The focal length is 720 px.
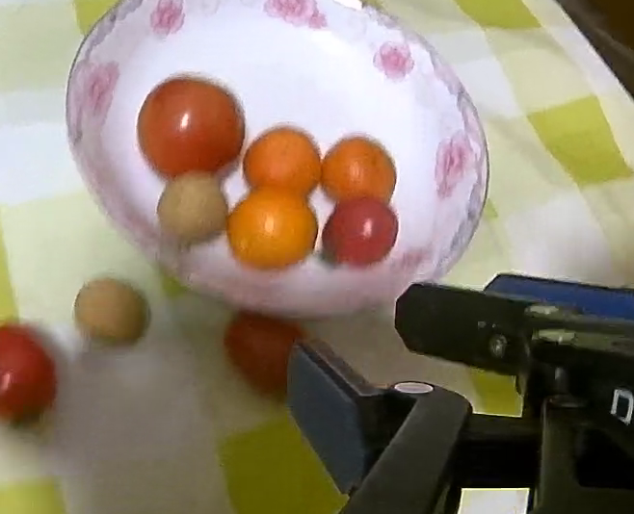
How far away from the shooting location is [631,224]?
37.2 centimetres

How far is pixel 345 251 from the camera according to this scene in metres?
0.29

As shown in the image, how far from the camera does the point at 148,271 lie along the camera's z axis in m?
0.28

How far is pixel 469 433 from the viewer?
3.95 inches

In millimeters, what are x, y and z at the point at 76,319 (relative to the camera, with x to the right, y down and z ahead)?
(-85, 23, 248)

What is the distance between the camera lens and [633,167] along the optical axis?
396 millimetres

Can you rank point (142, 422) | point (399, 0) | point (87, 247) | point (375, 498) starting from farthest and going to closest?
point (399, 0), point (87, 247), point (142, 422), point (375, 498)

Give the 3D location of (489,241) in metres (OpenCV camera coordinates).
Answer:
(0.084, -0.006, 0.341)

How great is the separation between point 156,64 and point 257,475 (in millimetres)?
185

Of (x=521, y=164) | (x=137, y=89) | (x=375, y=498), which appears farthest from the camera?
(x=521, y=164)

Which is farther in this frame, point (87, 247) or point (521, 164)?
point (521, 164)

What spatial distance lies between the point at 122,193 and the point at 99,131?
0.098ft

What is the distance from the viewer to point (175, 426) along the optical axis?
0.25 meters

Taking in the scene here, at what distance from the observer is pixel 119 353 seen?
259mm

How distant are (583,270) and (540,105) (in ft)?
0.34

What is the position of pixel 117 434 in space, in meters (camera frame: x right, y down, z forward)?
(-0.068, 0.064, 0.243)

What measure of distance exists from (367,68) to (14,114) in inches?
6.76

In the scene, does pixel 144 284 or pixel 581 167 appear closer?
pixel 144 284

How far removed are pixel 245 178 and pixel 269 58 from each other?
3.27 inches

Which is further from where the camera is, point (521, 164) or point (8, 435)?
point (521, 164)

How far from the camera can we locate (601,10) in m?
0.87

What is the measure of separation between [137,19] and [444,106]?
0.15 meters

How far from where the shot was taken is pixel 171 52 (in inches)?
12.68
